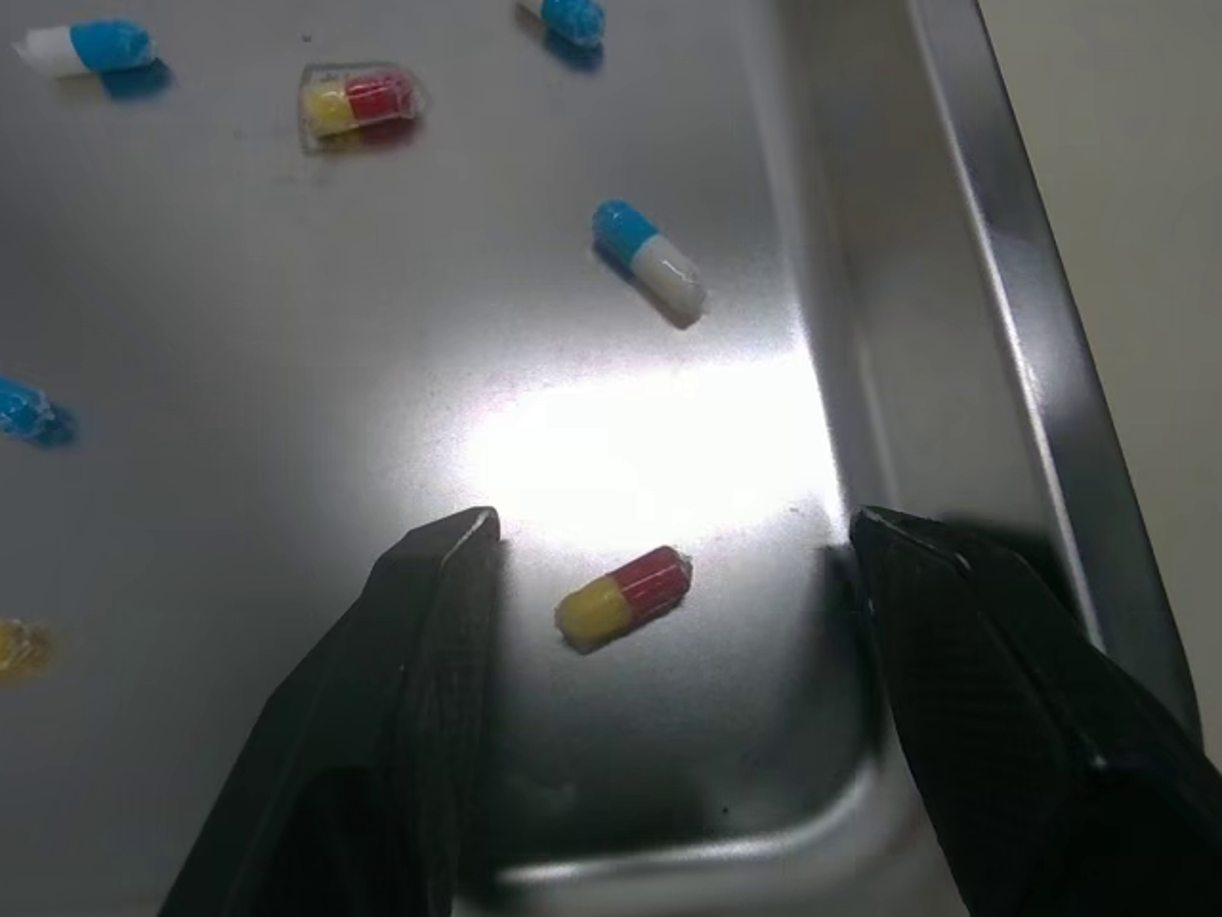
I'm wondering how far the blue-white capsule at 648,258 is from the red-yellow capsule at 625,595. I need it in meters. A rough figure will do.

0.05 meters.

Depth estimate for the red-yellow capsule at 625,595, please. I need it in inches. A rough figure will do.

4 inches.

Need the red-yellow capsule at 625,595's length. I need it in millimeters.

20 millimeters.

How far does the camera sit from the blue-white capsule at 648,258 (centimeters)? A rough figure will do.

12 centimeters.

